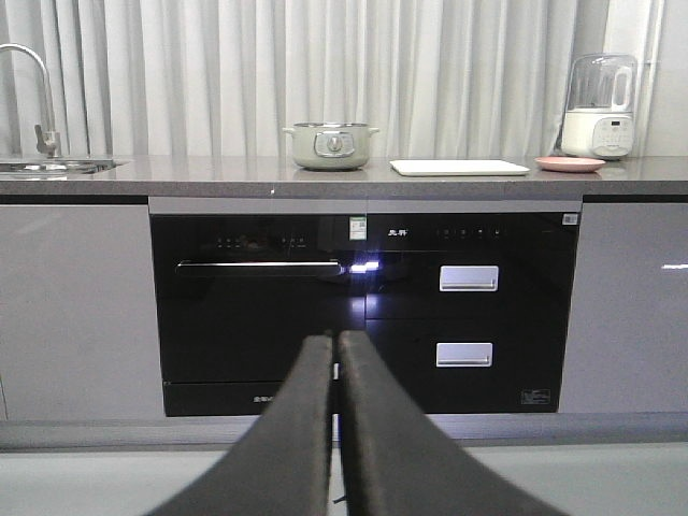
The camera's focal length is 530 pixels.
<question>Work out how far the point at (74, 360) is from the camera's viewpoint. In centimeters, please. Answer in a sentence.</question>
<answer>The range from the camera to the point at (74, 360) is 151.8 centimeters.</answer>
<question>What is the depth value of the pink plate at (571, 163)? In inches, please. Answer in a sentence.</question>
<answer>The camera is separated from the pink plate at (571, 163) by 61.6 inches.</answer>
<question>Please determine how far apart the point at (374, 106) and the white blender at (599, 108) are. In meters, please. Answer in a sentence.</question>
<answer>The vector from the point at (374, 106) to the white blender at (599, 108) has a length of 0.783 meters.</answer>
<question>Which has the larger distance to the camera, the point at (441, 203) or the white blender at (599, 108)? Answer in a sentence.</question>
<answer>Depth comparison of the point at (441, 203) and the white blender at (599, 108): the farther is the white blender at (599, 108).</answer>
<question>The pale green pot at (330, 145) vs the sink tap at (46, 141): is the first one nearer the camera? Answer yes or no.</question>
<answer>Yes</answer>
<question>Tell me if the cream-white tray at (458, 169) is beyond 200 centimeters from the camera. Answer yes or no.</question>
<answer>No</answer>
